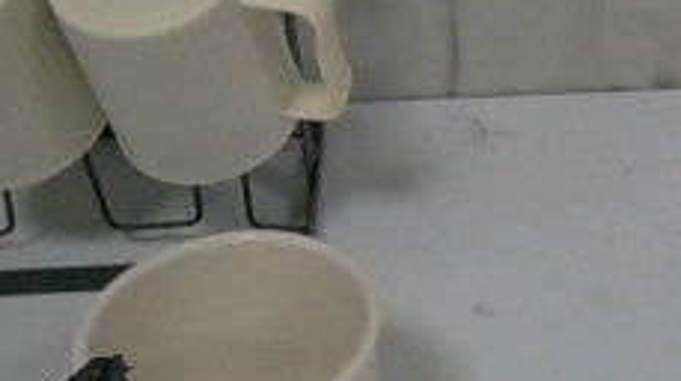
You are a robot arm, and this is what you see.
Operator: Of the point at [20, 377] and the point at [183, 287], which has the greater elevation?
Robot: The point at [183, 287].
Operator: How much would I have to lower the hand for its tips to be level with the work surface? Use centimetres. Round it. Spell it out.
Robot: Twenty-six centimetres.
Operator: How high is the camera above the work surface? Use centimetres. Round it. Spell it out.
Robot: Thirty-three centimetres.
